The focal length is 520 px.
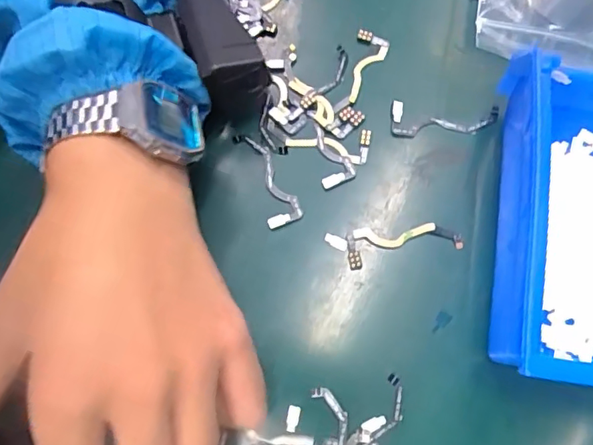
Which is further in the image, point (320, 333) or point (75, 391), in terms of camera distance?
point (320, 333)

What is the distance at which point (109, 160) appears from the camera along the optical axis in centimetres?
20.1

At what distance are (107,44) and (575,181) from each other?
0.716ft

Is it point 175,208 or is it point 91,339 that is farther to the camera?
point 175,208

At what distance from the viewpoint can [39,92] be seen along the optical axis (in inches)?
8.27

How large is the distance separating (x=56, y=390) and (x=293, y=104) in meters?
0.17

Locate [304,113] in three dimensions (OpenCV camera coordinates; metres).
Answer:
(0.004, -0.056, 0.269)

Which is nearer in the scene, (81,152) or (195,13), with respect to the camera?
(81,152)

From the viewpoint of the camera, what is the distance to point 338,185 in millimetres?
257

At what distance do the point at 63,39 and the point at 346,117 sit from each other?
0.438ft

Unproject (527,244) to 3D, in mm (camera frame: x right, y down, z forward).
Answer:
(94, 9, 212)

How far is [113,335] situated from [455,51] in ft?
0.72

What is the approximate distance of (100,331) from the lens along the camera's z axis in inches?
6.89

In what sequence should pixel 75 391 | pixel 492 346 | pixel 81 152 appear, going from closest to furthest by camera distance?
1. pixel 75 391
2. pixel 81 152
3. pixel 492 346

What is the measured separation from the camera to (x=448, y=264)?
24.5 cm

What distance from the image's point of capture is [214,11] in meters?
0.25

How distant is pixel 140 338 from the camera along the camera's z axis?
0.580ft

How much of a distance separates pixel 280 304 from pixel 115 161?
9.7 cm

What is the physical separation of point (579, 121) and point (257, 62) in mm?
153

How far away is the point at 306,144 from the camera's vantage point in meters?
0.27

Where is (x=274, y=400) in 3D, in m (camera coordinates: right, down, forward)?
(-0.010, 0.079, 0.232)

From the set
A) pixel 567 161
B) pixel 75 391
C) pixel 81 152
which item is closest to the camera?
pixel 75 391

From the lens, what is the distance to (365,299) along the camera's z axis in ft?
0.80
